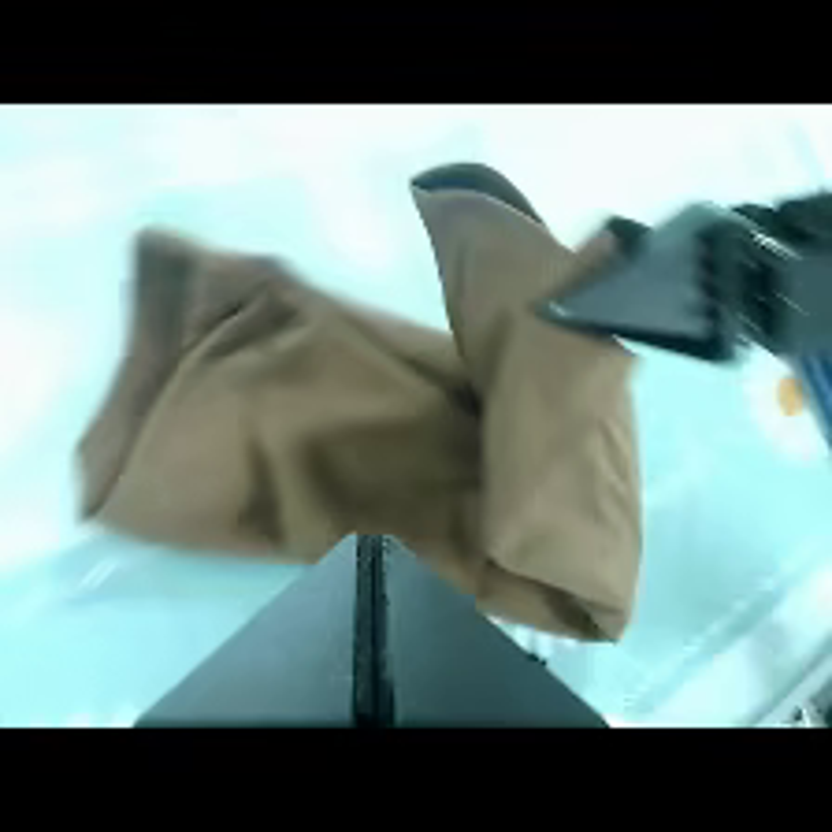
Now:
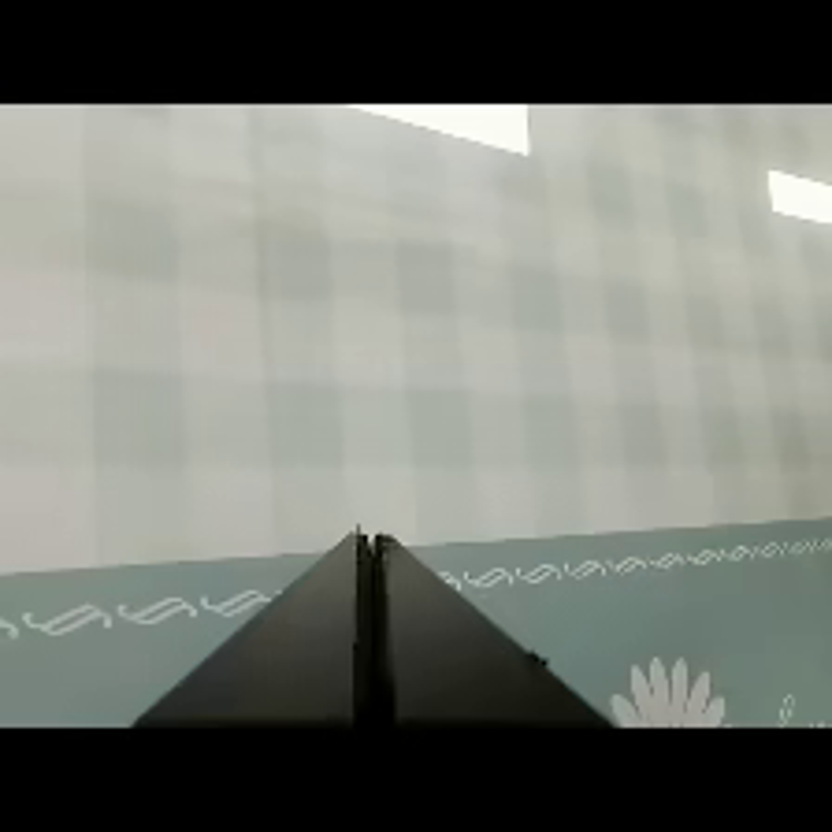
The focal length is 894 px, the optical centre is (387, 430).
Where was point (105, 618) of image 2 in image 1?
out of view
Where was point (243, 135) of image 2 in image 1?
out of view
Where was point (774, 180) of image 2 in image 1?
out of view
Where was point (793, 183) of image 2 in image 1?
out of view
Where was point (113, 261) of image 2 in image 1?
out of view
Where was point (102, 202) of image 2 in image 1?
out of view
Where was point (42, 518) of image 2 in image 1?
out of view
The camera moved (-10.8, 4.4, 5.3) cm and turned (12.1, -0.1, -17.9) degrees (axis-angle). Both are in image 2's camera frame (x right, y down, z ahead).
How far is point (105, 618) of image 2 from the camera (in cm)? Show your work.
Same point in image 1: out of view, so can't triangulate
Depth ~ 33.9 cm
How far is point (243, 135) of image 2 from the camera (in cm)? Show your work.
Same point in image 1: out of view, so can't triangulate
Depth ~ 41.4 cm
